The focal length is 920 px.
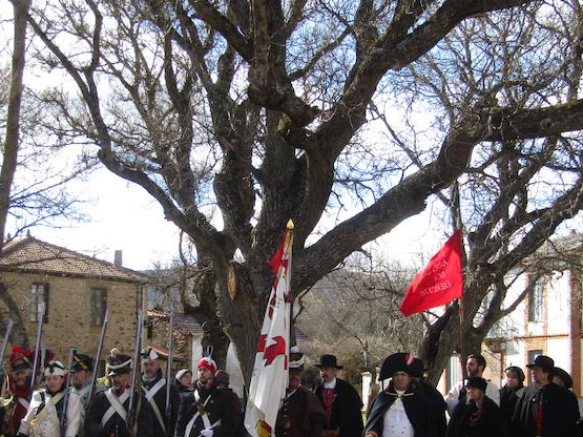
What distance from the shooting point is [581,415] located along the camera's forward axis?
11.9 metres

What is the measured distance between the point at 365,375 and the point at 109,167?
122 feet

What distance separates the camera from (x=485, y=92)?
11.8 m

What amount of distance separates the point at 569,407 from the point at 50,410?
6.02 meters

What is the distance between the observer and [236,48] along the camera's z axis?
11810 millimetres

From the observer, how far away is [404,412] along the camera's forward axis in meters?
9.62

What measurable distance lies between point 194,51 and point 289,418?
19.7ft

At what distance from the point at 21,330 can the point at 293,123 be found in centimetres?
1874

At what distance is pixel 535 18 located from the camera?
12.5m

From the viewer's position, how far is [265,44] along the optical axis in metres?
10.9

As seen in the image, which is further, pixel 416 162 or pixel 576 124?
pixel 416 162

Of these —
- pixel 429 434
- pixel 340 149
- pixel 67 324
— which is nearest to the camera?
pixel 429 434

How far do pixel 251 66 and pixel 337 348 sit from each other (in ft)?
123

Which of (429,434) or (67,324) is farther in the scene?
(67,324)

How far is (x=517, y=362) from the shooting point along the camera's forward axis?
44040 mm

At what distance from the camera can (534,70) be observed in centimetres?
1246

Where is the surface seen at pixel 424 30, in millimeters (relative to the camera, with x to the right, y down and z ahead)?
(1595, -2240, 11233)

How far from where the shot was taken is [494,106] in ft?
38.5

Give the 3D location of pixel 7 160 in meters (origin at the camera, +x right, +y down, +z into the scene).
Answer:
(-4.83, -0.99, 15.68)

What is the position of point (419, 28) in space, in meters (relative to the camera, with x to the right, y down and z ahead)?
(1.54, -2.28, 11.29)

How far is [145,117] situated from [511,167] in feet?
21.1

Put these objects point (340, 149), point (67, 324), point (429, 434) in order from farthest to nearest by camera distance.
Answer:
point (67, 324), point (340, 149), point (429, 434)
